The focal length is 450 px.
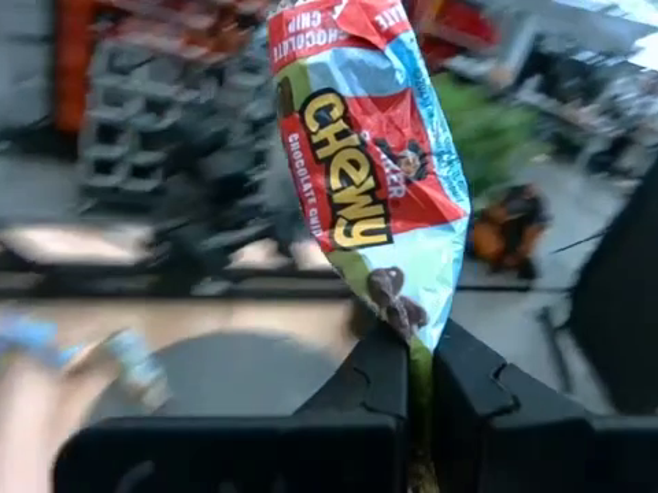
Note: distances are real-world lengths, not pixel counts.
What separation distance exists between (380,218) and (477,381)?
0.122 ft

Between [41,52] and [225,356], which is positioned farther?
[41,52]

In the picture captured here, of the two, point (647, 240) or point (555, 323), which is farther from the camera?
point (555, 323)

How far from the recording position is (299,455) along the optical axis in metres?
0.035

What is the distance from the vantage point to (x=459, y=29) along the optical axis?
16.512ft

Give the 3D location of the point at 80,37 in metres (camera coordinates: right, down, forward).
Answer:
(-1.160, -0.979, 2.165)

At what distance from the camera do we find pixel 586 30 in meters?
4.941

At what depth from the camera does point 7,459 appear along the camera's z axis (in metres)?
0.444

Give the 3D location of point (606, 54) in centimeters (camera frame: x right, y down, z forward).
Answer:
(330.6, -229.7, 498.1)

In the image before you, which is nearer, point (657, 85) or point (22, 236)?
point (22, 236)

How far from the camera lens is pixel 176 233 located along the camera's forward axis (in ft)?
1.495

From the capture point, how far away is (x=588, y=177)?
5840 millimetres

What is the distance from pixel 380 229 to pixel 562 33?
6186mm

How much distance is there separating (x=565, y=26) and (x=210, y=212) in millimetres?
5932

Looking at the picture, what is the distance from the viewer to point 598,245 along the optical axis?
2.626 metres

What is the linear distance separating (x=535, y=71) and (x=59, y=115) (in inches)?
192.08

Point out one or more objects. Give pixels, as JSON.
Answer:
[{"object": "bar", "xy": [368, 163]}]

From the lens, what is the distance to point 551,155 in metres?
6.111
